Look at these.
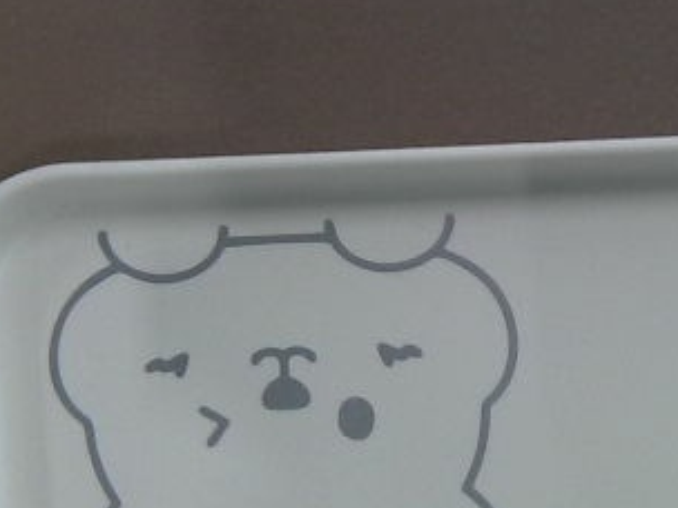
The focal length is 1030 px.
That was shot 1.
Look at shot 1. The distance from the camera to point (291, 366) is 0.230 m.
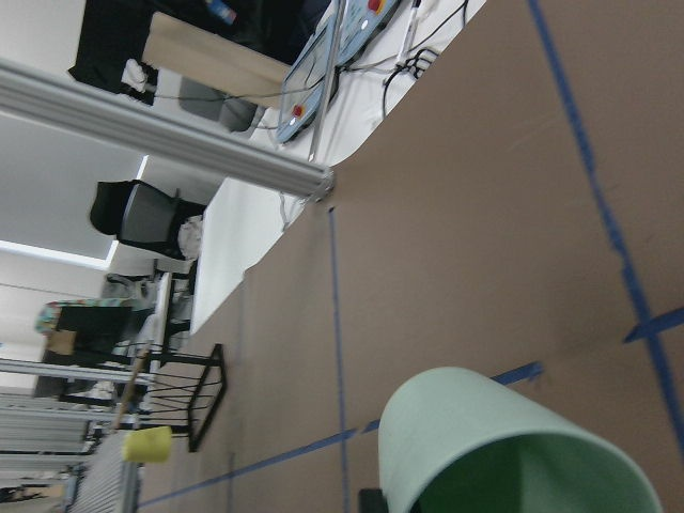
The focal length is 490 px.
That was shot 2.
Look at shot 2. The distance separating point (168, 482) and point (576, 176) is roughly 1.258 m.
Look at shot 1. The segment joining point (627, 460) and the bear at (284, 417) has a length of 0.077 m.
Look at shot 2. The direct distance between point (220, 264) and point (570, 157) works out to 1.387 m.
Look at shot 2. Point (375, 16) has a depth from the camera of 0.904 m.
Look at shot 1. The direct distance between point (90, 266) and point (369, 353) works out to 0.064 m.
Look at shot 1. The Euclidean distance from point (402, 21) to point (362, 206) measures 0.042 m.
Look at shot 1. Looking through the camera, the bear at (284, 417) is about 0.231 m away.
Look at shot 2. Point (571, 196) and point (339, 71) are 0.746 m apart.
